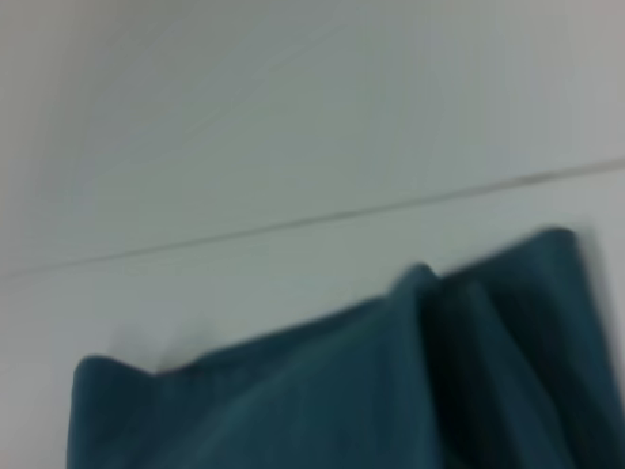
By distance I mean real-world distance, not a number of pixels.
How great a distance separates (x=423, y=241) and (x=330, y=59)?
16.7 centimetres

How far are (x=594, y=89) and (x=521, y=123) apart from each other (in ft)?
0.117

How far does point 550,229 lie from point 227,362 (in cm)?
18.2

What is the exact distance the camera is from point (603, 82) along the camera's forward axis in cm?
39.1

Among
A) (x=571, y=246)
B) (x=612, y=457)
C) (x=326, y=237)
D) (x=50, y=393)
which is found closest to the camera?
(x=612, y=457)

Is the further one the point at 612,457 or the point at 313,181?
the point at 313,181

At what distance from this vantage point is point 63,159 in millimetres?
663

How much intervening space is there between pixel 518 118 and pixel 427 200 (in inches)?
2.29

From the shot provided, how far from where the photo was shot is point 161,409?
1.462 ft

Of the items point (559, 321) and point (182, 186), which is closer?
point (559, 321)

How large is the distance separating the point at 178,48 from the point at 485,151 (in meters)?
0.314

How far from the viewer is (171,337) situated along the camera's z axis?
47.8cm

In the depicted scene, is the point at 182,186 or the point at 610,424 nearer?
the point at 610,424

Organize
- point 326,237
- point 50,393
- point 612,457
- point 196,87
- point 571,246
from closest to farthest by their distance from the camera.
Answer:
point 612,457
point 571,246
point 326,237
point 50,393
point 196,87

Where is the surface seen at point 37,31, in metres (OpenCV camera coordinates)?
(-0.274, -0.202, 0.820)

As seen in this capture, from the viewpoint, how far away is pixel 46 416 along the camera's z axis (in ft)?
1.674

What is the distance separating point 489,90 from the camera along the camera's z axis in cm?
42.9

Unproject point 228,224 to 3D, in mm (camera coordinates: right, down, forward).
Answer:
(-51, -6, 499)

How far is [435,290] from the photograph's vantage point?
1.226 ft

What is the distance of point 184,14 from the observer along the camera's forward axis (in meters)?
0.661

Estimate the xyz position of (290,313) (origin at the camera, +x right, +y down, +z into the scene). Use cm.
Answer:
(-1.2, 4.2, 43.4)

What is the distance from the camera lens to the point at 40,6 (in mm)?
847

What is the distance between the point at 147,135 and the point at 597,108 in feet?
1.095
